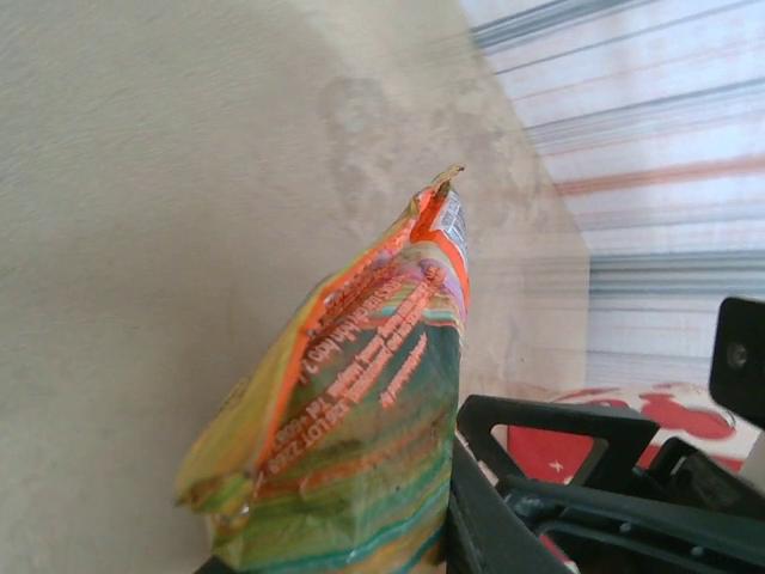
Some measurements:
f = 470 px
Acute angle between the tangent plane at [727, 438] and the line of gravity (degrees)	6
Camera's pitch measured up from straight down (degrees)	57
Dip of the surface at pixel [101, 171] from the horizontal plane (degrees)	0
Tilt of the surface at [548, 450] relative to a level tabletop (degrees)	90
